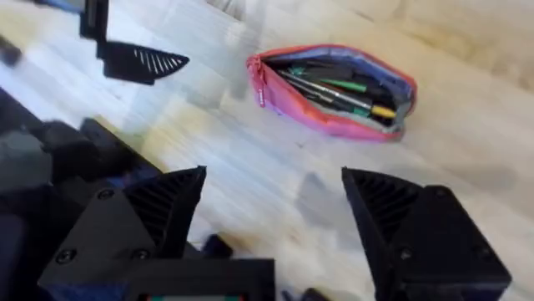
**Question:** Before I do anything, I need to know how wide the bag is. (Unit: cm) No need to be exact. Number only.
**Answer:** 10

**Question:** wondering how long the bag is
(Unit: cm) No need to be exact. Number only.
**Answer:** 22

